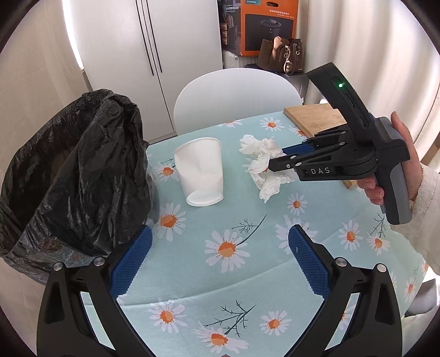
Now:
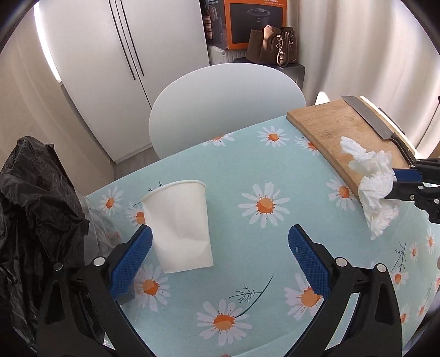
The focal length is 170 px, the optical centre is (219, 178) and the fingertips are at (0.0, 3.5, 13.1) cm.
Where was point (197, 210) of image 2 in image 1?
[215, 156]
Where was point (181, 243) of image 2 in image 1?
[201, 176]
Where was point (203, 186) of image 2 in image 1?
[219, 144]
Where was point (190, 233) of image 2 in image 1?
[209, 170]
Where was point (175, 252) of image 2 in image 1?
[198, 181]
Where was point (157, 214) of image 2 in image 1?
[185, 159]
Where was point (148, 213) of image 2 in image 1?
[178, 159]
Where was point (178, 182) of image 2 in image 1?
[202, 138]
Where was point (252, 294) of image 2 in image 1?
[251, 227]
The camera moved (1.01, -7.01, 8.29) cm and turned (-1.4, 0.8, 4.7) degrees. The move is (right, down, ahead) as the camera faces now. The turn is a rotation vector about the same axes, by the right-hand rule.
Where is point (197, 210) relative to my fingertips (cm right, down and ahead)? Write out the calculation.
Same point in image 1: (215, 156)
Lens distortion: small
With the camera's turn undone = (215, 156) rotated by (1.4, -0.8, -4.7) degrees = (211, 152)
Parallax in y = 152 − 210 = -58 px
Pixels from centre = 152 − 178 = -26 px
Depth = (focal length × move down − pixels from centre × move ahead) ÷ parallax = (170 × (-7.01) − (-26) × 8.29) ÷ (-58) = (-1191.7 − (-215.54)) ÷ (-58) = -976.16 ÷ (-58) = 16.8 cm
Right of the camera = (x − centre x) × depth ÷ focal length = (197 − 219) × 16.8 ÷ 170 = -2.2 cm
Down from the camera = (y − centre y) × depth ÷ focal length = (210 − 178) × 16.8 ÷ 170 = 3.2 cm
Offset = (right, down, depth) − fingertips = (-2.2, 3.2, 16.8) − (0.0, 3.5, 13.1) = (-2.2, -0.3, 3.7) cm
Between the fingers? no
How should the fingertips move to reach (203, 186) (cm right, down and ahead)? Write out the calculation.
Same point in image 1: (219, 144)
Lens distortion: small
With the camera's turn undone = (219, 144) rotated by (1.4, -0.8, -4.7) degrees = (214, 140)
Parallax in y = 140 − 186 = -46 px
Pixels from centre = 140 − 178 = -38 px
Depth = (focal length × move down − pixels from centre × move ahead) ÷ parallax = (170 × (-7.01) − (-38) × 8.29) ÷ (-46) = (-1191.7 − (-315.02)) ÷ (-46) = -876.68 ÷ (-46) = 19.1 cm
Right of the camera = (x − centre x) × depth ÷ focal length = (203 − 219) × 19.1 ÷ 170 = -1.8 cm
Down from the camera = (y − centre y) × depth ÷ focal length = (186 − 178) × 19.1 ÷ 170 = 0.9 cm
Offset = (right, down, depth) − fingertips = (-1.8, 0.9, 19.1) − (0.0, 3.5, 13.1) = (-1.8, -2.6, 6.0) cm
Between the fingers? no
